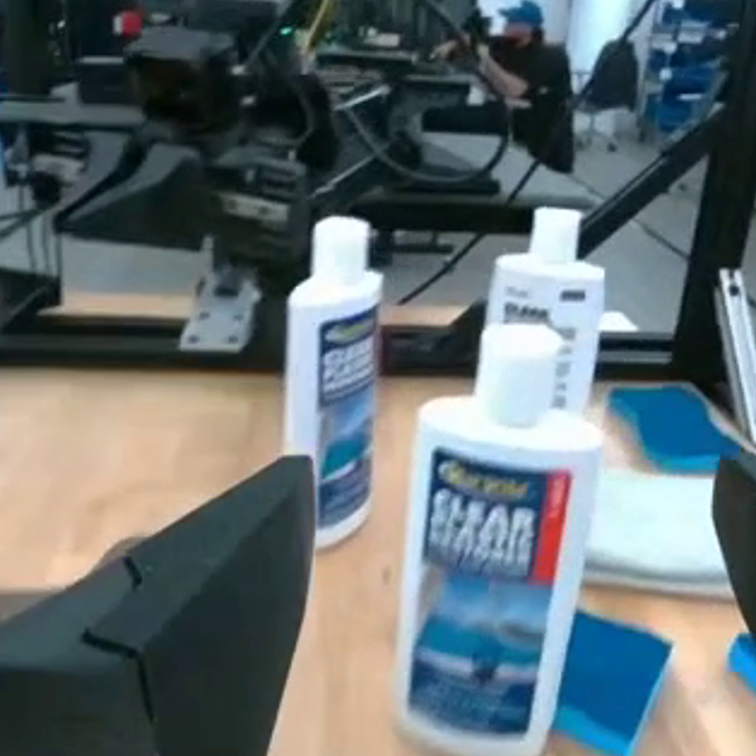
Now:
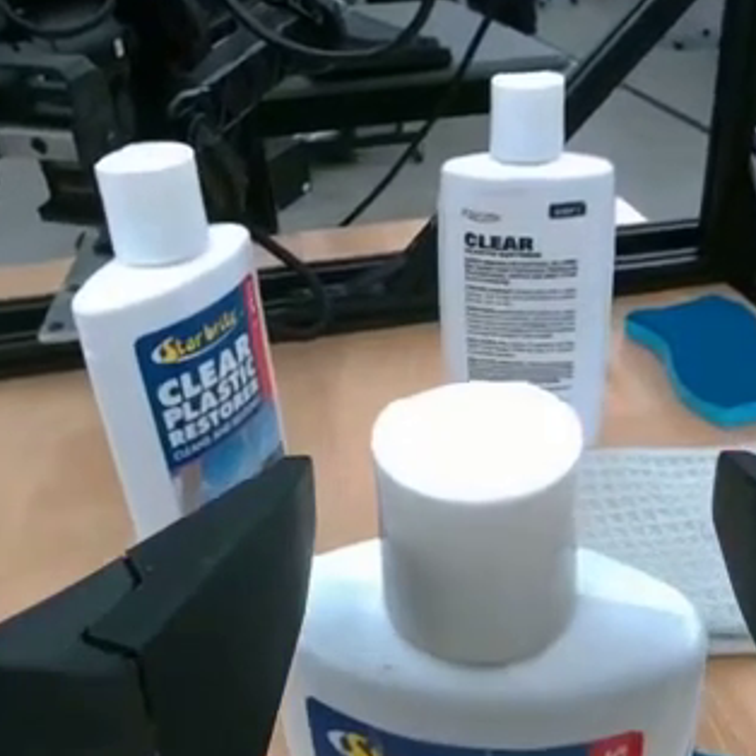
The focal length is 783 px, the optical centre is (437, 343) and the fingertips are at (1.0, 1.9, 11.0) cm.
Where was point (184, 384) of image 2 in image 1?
[337, 355]
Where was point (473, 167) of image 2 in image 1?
[516, 262]
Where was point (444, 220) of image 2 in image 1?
[492, 292]
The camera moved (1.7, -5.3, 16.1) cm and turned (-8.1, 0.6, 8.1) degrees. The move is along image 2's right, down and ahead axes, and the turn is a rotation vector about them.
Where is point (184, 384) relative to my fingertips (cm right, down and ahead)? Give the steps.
Match in image 1: (337, 355)
Lens distortion: small
Without the rotation = (337, 355) rotated by (8.1, -0.6, -8.1) degrees = (323, 259)
Parallax in x = 323 − 184 = 139 px
Pixels from centre = 323 − 437 = -114 px
Depth = (focal length × move right − pixels from centre × move ahead) / parallax = (783 × 1.7 − (-114) × 16.1) / 139 = (1331.1 − (-1835.4)) / 139 = 3166.5 / 139 = 22.8 cm
Right of the camera = (x − centre x) × depth / focal length = (184 − 437) × 22.8 / 783 = -7.4 cm
Down from the camera = (y − centre y) × depth / focal length = (384 − 343) × 22.8 / 783 = 1.2 cm
From the fingertips = (right, down, depth) − fingertips = (-7.4, 1.2, 22.8) − (1.0, 1.9, 11.0) = (-8.4, -0.7, 11.8) cm
Between the fingers? no
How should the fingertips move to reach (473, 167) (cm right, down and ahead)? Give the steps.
Match in image 1: (516, 262)
Lens distortion: small
Without the rotation = (516, 262) rotated by (8.1, -0.6, -8.1) degrees = (489, 138)
Parallax in y = 138 − 167 = -29 px
Pixels from centre = 138 − 343 = -205 px
Depth = (focal length × move down − pixels from centre × move ahead) / parallax = (783 × (-5.3) − (-205) × 16.1) / (-29) = (-4149.9 − (-3300.5)) / (-29) = -849.4 / (-29) = 29.3 cm
Right of the camera = (x − centre x) × depth / focal length = (473 − 437) × 29.3 / 783 = 1.3 cm
Down from the camera = (y − centre y) × depth / focal length = (167 − 343) × 29.3 / 783 = -6.6 cm
From the fingertips = (right, down, depth) − fingertips = (1.3, -6.6, 29.3) − (1.0, 1.9, 11.0) = (0.3, -8.5, 18.3) cm
Between the fingers? no
